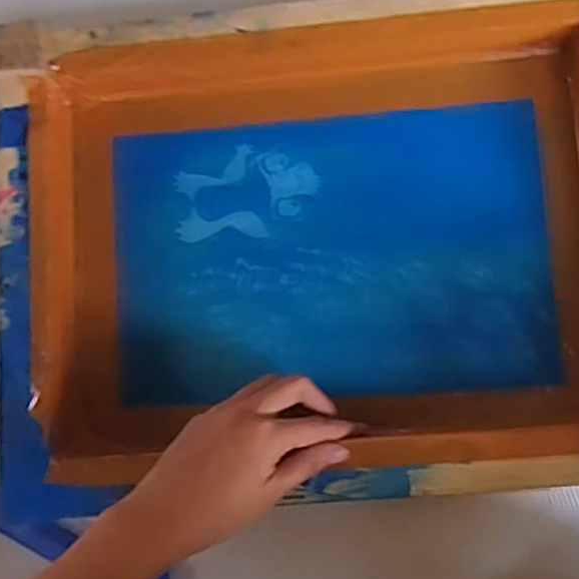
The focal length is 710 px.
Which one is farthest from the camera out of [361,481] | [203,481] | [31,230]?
[31,230]

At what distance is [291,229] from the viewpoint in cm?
48.2

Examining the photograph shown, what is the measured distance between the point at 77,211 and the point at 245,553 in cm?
25.4

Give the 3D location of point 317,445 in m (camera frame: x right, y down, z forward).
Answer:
(0.016, 0.090, 0.407)

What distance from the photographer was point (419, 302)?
1.509 ft

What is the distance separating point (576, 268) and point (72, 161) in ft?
1.127

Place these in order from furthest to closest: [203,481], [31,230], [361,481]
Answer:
1. [31,230]
2. [361,481]
3. [203,481]

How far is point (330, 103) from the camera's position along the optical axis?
1.580ft

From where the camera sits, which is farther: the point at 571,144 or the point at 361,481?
the point at 571,144

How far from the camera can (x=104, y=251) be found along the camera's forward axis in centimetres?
48.4

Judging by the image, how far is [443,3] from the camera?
0.451m

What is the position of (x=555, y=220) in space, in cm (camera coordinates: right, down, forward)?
(18.0, -4.6, 47.6)

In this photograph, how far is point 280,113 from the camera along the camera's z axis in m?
0.487

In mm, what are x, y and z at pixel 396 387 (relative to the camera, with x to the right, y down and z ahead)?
(68, 62, 446)

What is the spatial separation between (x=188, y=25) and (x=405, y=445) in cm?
30.5

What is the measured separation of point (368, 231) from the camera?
473 mm

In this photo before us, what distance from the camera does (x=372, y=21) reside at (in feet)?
1.503

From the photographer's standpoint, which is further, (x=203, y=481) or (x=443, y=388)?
(x=443, y=388)

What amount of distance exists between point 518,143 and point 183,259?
237mm

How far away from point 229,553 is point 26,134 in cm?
30.6

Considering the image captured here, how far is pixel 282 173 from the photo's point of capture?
48.8cm

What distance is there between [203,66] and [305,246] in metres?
0.137

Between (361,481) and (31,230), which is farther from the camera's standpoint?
(31,230)
